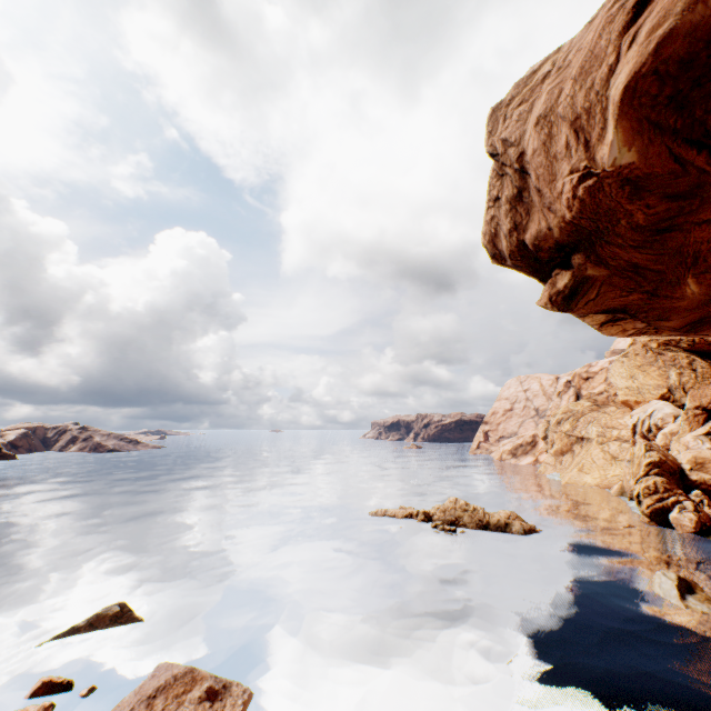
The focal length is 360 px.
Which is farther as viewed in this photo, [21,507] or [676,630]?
[21,507]

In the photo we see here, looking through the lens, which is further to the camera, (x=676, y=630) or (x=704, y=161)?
(x=676, y=630)

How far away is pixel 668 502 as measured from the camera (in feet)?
117

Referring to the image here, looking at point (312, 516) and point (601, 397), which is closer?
point (312, 516)

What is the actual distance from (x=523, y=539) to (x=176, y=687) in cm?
3036

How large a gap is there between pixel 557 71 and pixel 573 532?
37.3 metres

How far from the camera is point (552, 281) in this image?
2244 centimetres

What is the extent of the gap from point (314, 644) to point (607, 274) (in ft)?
78.8

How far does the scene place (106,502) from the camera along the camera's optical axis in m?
47.4

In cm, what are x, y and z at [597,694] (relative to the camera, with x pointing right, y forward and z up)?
(948, 1395, -1331)

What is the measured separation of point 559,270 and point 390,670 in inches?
892

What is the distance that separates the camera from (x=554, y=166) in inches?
701

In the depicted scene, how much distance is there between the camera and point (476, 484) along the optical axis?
60.9 m

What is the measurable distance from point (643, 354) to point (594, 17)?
6288 cm

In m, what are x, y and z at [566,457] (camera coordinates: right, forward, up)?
(42.49, 71.75, -20.52)

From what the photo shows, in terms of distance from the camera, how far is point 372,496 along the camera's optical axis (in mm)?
51688

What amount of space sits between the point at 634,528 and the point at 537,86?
133ft

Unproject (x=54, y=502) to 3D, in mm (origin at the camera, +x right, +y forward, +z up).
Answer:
(-39809, 47094, -19500)

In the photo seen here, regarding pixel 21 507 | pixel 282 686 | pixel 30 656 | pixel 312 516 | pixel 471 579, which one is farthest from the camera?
pixel 21 507

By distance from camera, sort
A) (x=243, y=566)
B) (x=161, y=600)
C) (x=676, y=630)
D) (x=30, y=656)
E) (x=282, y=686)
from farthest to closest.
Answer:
(x=243, y=566)
(x=161, y=600)
(x=676, y=630)
(x=30, y=656)
(x=282, y=686)

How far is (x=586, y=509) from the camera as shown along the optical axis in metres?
43.8

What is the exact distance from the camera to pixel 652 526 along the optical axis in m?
36.8

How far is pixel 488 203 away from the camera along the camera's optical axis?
85.4 feet
